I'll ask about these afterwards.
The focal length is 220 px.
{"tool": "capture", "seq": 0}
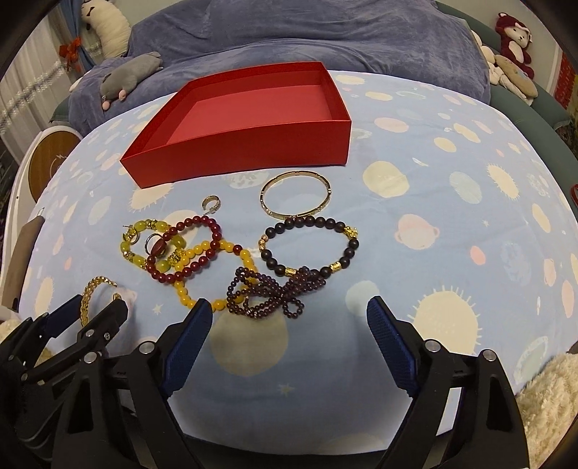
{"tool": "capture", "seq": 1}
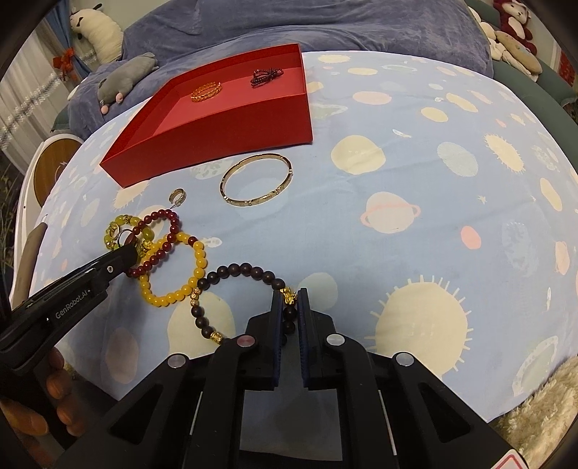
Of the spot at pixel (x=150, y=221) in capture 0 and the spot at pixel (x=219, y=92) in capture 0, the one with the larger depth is the spot at pixel (x=219, y=92) in capture 0.
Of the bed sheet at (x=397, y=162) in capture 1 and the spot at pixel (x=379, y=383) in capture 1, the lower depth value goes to the spot at pixel (x=379, y=383) in capture 1.
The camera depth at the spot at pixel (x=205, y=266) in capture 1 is 5.8 in.
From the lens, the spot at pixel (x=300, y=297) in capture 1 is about 4.5 in away.
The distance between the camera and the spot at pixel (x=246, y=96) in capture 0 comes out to 12.5 in.
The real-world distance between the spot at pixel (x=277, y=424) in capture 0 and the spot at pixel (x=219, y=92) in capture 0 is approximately 18.2 in.
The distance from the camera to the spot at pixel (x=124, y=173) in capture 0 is 9.8 in.
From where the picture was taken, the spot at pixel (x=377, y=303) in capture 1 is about 4.6 in away.
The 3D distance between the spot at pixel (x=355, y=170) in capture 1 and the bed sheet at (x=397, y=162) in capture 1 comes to 1.5 in.
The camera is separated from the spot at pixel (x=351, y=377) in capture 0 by 4.5 in.
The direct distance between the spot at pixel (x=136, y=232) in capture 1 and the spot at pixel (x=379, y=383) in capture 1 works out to 8.2 in.
